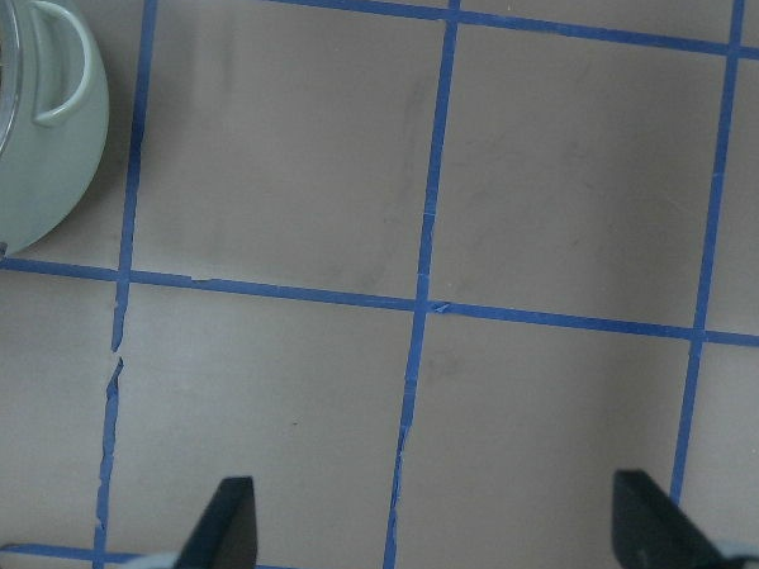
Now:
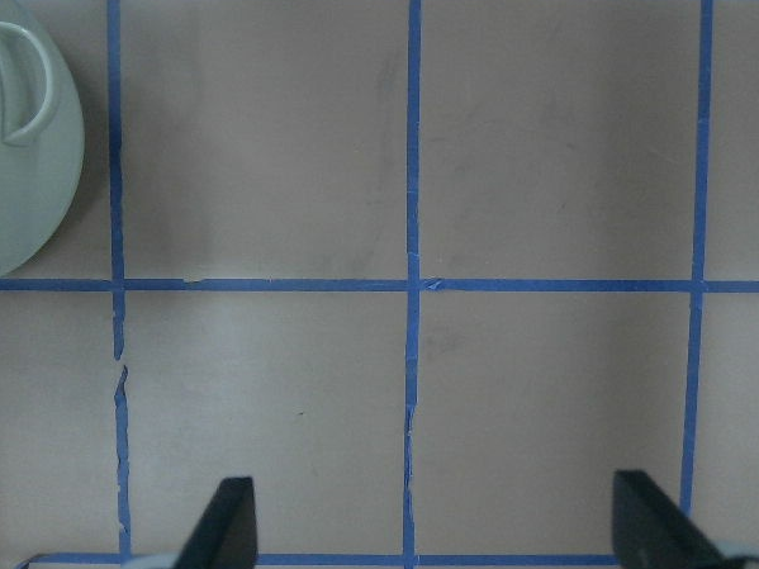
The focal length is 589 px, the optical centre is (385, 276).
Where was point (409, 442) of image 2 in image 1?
[400, 463]
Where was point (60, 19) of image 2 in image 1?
[96, 5]
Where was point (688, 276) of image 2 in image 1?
[690, 324]
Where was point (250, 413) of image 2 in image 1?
[243, 419]
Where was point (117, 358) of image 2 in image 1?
[114, 349]
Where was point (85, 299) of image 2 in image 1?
[88, 287]
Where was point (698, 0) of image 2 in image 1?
[724, 58]
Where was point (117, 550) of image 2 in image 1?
[90, 546]
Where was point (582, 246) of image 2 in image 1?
[590, 284]
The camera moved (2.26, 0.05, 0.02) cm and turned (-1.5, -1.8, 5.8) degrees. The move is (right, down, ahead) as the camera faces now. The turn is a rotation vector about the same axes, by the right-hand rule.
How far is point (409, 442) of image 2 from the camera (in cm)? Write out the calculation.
Match in image 1: (400, 463)
Lens distortion: small
With the camera's turn undone = (400, 463) rotated by (1.5, 1.8, -5.8) degrees = (436, 443)
Parallax in x = 436 − 409 = 27 px
Pixels from centre = 436 − 385 = 51 px
Depth = (focal length × move right − pixels from centre × move ahead) ÷ parallax = (589 × 2.26 − 51 × 0.02) ÷ 27 = (1331.14 − 1.02) ÷ 27 = 1330.12 ÷ 27 = 49.3 cm
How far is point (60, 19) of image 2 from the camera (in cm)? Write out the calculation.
Match in image 1: (96, 5)
Lens distortion: small
With the camera's turn undone = (96, 5) rotated by (1.5, 1.8, -5.8) degrees = (89, 20)
Parallax in x = 89 − 60 = 29 px
Pixels from centre = 89 − 385 = -296 px
Depth = (focal length × move right − pixels from centre × move ahead) ÷ parallax = (589 × 2.26 − (-296) × 0.02) ÷ 29 = (1331.14 − (-5.92)) ÷ 29 = 1337.06 ÷ 29 = 46.1 cm
